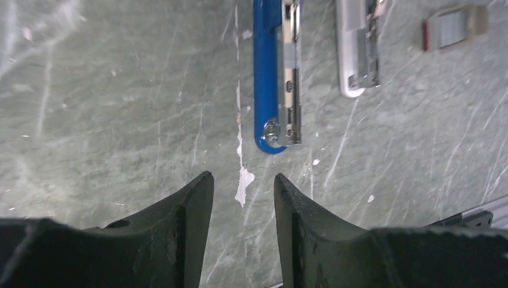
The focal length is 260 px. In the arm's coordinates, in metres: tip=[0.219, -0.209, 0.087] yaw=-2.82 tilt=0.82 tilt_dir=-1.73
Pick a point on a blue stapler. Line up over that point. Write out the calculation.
Blue stapler: at (277, 63)
Going straight down, the gripper lands at: (205, 150)
Error right in the picture ≈ 0.053 m
Error up in the picture ≈ 0.071 m
Picture right, in the arm's axes = (cos(yaw), sin(yaw)) = (cos(-2.82), sin(-2.82)) = (-0.949, -0.316)
Picture up, in the arm's axes = (-sin(yaw), cos(yaw)) = (0.316, -0.949)
Move = error right × picture right + error up × picture up = 0.053 × (-0.949, -0.316) + 0.071 × (0.316, -0.949) = (-0.028, -0.084) m
Goal = tip + move = (0.219, -0.209) + (-0.028, -0.084) = (0.191, -0.293) m
Length of the move = √((-0.028)² + (-0.084)²) = 0.089 m
Lined up already (within 0.02 m)? 0.089 ≥ 0.02, so no
